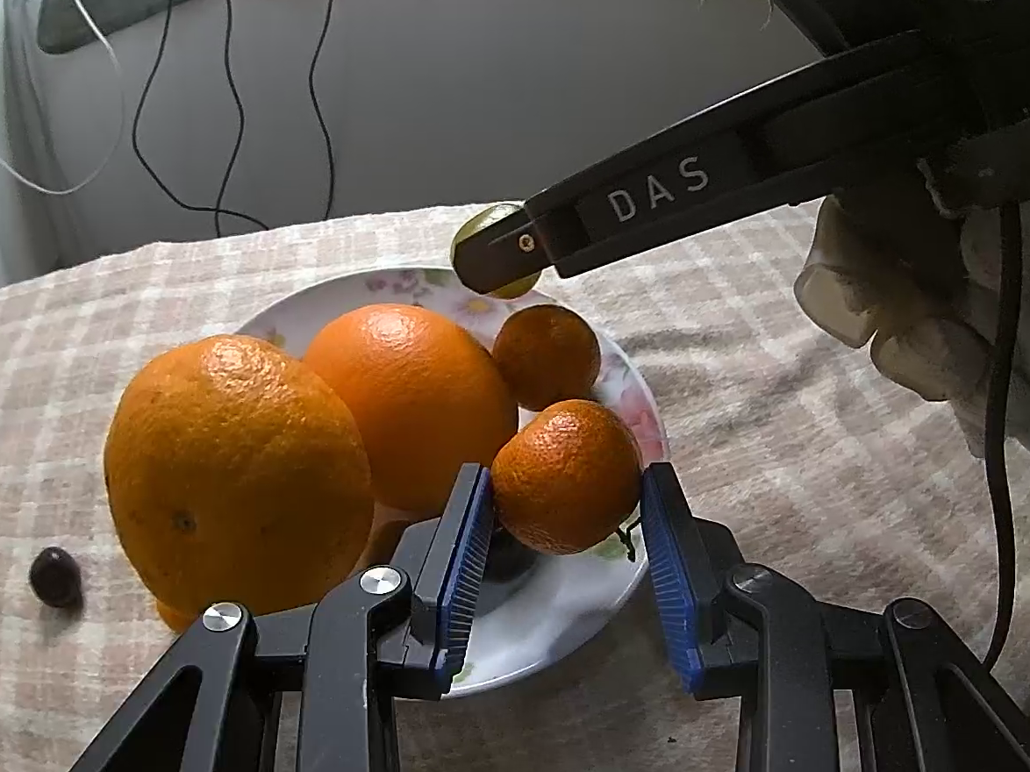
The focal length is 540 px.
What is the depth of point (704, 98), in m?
0.663
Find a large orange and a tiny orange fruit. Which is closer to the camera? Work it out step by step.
Large orange: at (428, 395), depth ≈ 14.7 cm
Tiny orange fruit: at (565, 478), depth ≈ 11.0 cm
Comparison: 11.0 < 14.7
Closer to the camera: tiny orange fruit
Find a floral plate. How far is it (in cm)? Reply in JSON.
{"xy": [531, 621], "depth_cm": 13.9}
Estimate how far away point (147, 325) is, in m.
0.226
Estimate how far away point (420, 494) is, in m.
0.149
